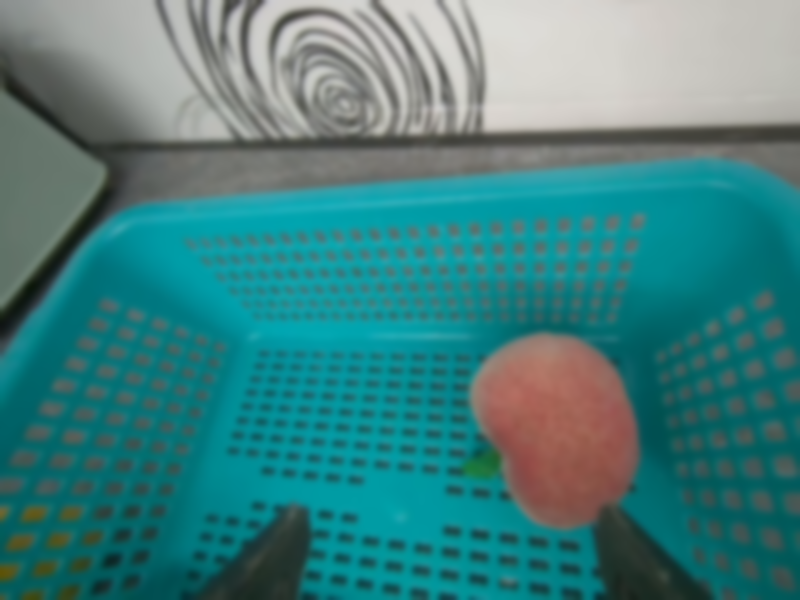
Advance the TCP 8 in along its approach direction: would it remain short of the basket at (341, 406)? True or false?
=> False
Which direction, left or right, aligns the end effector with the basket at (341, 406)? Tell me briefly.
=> Left, that's it.
